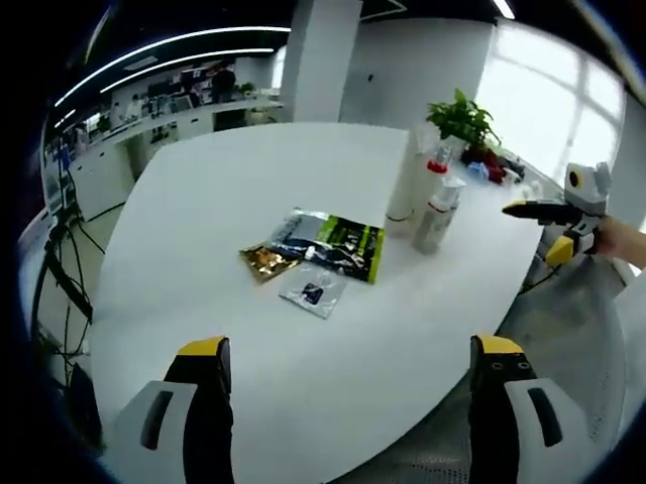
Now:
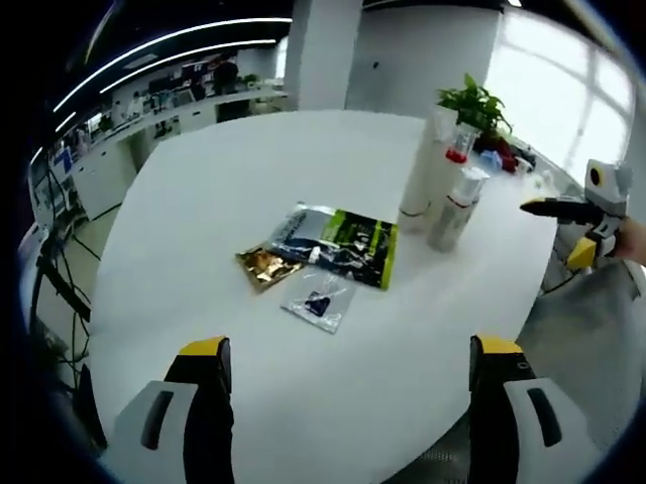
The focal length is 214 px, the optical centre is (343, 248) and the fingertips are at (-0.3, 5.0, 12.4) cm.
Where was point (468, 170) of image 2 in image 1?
[448, 179]
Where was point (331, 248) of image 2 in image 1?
[324, 247]
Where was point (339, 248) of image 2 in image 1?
[331, 247]
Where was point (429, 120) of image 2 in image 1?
[411, 135]
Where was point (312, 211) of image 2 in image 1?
[307, 216]
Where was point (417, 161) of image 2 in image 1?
[401, 172]
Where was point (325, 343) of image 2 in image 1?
[319, 327]
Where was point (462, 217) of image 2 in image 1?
[442, 221]
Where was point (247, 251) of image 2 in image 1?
[250, 248]
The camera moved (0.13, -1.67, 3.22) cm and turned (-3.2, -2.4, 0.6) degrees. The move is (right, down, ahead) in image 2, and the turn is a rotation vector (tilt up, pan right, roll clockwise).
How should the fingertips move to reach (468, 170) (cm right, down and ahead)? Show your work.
In image 1: (448, 179)
Lens distortion: too large to triangulate
Depth ≈ 22.3 cm
Right of the camera ≈ 15.7 cm
Down from the camera ≈ -9.8 cm
Offset = (right, down, depth) − fingertips = (15.7, -9.8, 22.3) − (-0.3, 5.0, 12.4) = (16.0, -14.8, 9.9) cm
Between the fingers? no
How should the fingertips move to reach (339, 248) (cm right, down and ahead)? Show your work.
In image 1: (331, 247)
Lens distortion: too large to triangulate
Depth ≈ 26.7 cm
Right of the camera = (x − centre x) × depth ÷ focal length = (339 − 343) × 26.7 ÷ 214 = -0.5 cm
Down from the camera = (y − centre y) × depth ÷ focal length = (248 − 248) × 26.7 ÷ 214 = 0.0 cm
Offset = (right, down, depth) − fingertips = (-0.5, 0.0, 26.7) − (-0.3, 5.0, 12.4) = (-0.2, -5.0, 14.3) cm
Between the fingers? no
